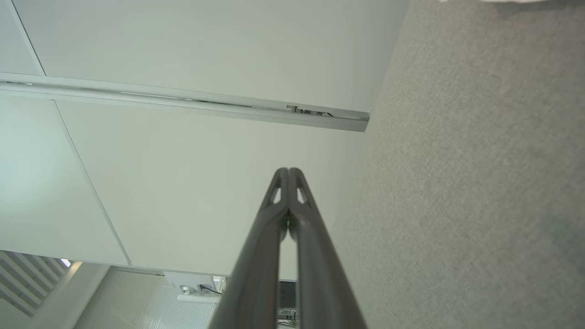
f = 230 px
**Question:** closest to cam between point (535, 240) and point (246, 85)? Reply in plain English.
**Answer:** Of point (535, 240) and point (246, 85), the shallower in depth is point (535, 240).

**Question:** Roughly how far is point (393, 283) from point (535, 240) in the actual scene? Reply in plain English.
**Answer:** The real-world distance between point (393, 283) and point (535, 240) is approximately 0.164 meters.

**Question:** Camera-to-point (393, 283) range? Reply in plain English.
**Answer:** From where the picture was taken, point (393, 283) is about 0.252 meters away.

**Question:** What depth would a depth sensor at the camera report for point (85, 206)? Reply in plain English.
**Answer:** Point (85, 206) appears at a camera distance of 0.970 meters.

